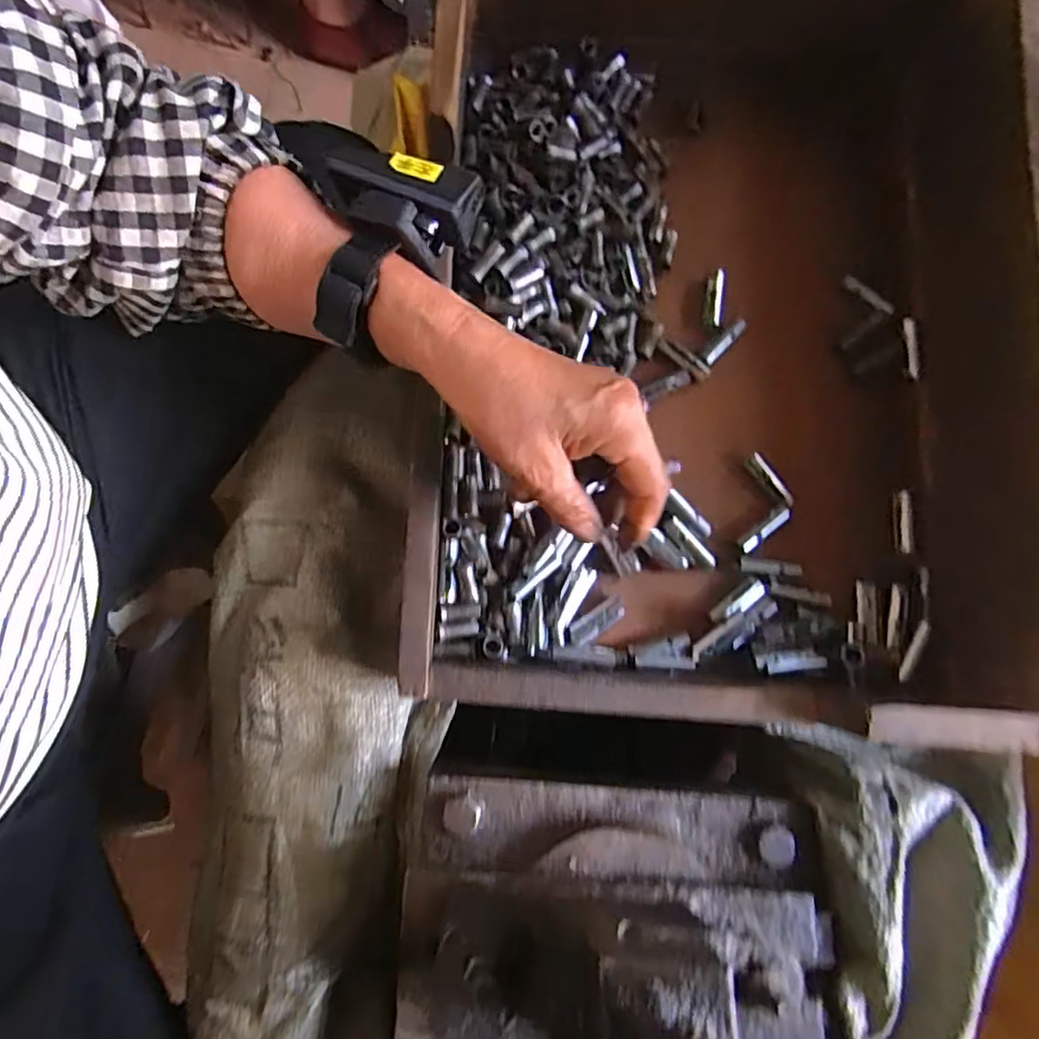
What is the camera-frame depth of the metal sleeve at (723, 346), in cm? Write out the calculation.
Edge pixels: (743, 319), (703, 362)
Actual size across the view ≈ 3.8 cm
Size in pixels = √((743 - 703)² + (362 - 319)²) = 59 px
Focal length ≈ 600 px
Depth = focal length × actual size / size in pixels = 600 × 3.8 / 59 = 38.6 cm
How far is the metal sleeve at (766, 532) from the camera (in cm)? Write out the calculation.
Edge pixels: (740, 550), (790, 507)
Actual size across the view ≈ 4.1 cm
Size in pixels = √((790 - 740)² + (550 - 507)²) = 66 px
Depth = focal length × actual size / size in pixels = 600 × 4.1 / 66 = 37.3 cm
